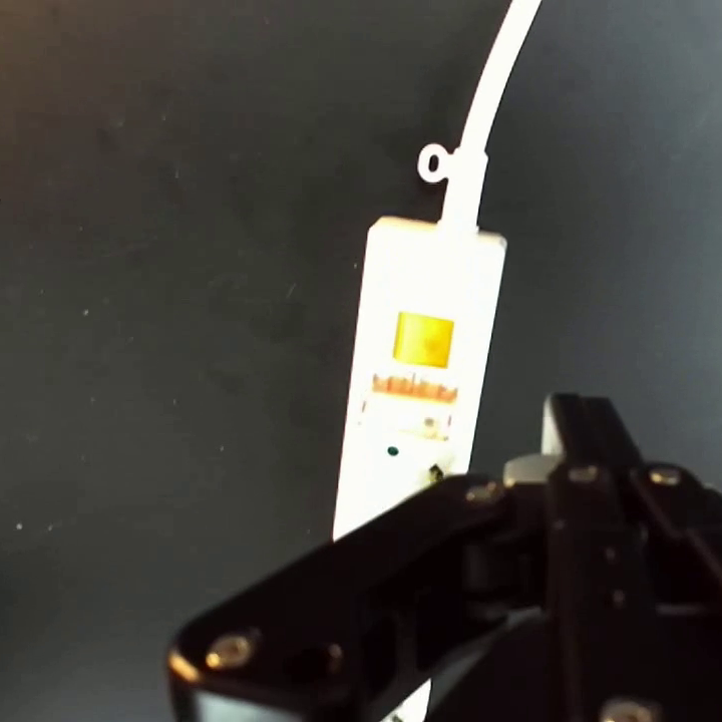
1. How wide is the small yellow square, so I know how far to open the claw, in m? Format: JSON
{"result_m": 0.021}
